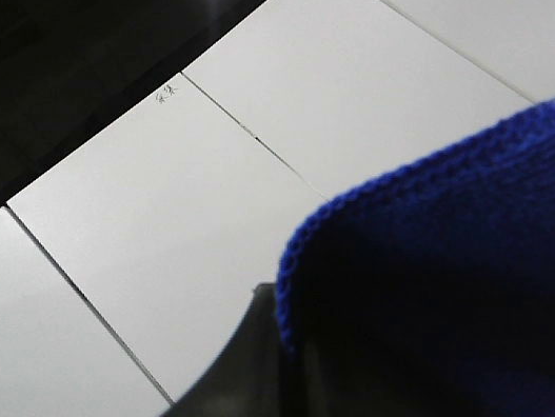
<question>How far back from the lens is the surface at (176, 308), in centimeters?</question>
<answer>82.5 centimeters</answer>
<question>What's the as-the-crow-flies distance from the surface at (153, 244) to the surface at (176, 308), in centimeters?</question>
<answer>11.5 centimeters</answer>
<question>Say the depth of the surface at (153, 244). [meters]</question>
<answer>0.869 meters</answer>
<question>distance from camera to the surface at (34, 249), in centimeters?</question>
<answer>87.8 centimeters</answer>
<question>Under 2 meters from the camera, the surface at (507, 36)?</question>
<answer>Yes</answer>
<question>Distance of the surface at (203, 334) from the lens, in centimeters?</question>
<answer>80.7 centimeters</answer>
